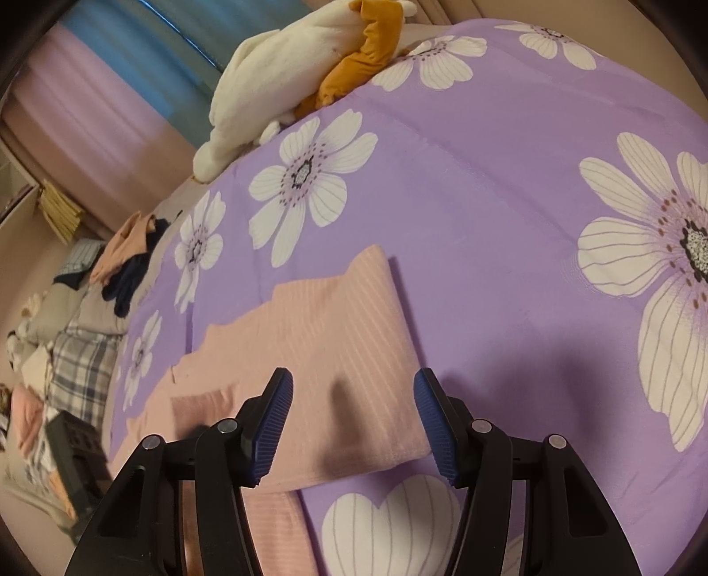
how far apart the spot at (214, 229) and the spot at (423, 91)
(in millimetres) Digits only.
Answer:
428
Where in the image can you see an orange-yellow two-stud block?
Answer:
Orange-yellow two-stud block not found.
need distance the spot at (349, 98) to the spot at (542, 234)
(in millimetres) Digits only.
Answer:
388
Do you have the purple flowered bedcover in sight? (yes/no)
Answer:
Yes.
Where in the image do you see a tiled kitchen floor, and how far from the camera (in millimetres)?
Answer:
Not in this picture.
